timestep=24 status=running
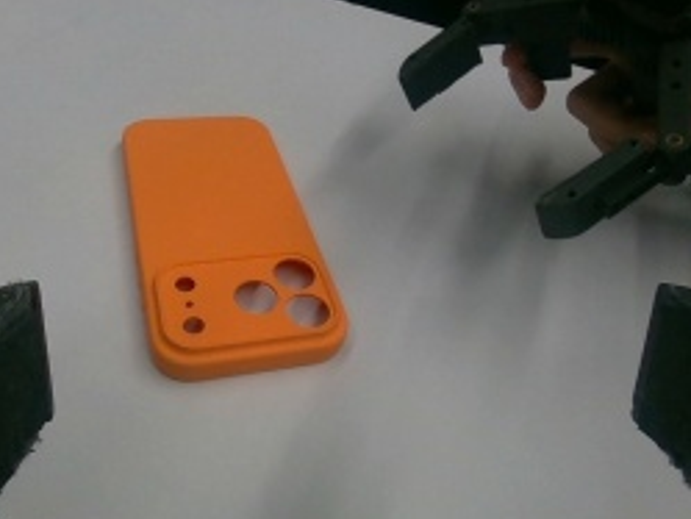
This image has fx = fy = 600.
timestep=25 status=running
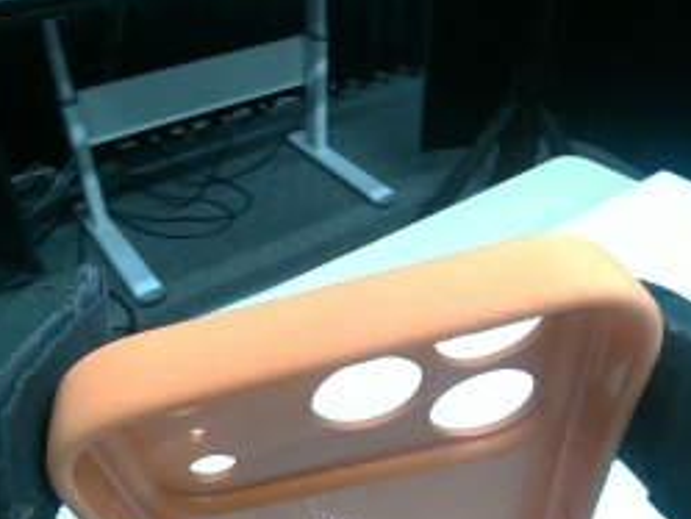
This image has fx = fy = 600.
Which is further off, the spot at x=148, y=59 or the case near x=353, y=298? spot at x=148, y=59
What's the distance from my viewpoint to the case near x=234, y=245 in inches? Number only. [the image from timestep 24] 9.8
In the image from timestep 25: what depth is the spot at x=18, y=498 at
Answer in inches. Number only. 2.6
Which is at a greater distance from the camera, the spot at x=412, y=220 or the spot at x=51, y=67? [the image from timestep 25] spot at x=412, y=220
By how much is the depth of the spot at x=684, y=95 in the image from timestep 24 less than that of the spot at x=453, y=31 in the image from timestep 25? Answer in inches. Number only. 51.7
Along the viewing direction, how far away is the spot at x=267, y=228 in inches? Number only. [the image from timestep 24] 10.2
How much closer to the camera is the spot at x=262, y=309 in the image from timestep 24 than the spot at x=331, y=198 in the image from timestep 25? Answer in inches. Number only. 61.3
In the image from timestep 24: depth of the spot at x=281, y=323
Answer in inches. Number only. 8.8
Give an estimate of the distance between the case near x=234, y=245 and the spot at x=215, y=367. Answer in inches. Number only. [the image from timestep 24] 2.3
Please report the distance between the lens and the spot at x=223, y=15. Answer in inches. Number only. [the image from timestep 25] 70.7
